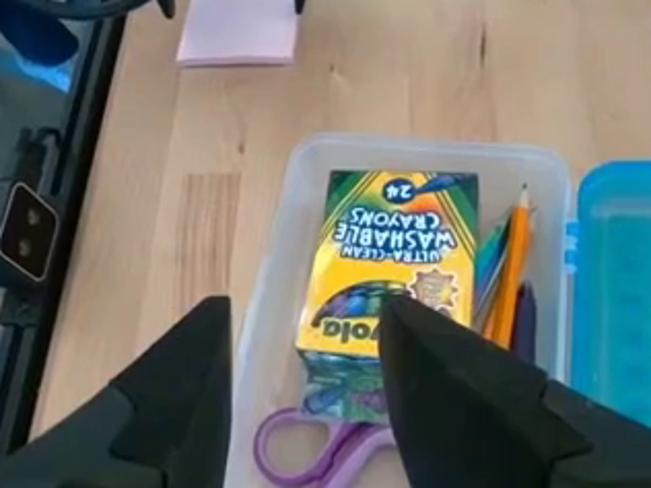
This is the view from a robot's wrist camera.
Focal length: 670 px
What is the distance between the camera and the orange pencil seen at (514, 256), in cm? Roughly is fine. 32 centimeters
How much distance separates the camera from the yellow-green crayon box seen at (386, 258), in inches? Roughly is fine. 12 inches
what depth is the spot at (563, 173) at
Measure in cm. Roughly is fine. 33 centimeters
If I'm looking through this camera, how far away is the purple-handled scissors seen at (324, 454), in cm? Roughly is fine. 30 centimeters
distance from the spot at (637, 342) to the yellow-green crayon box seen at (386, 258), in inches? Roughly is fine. 4 inches
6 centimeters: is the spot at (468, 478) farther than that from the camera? yes
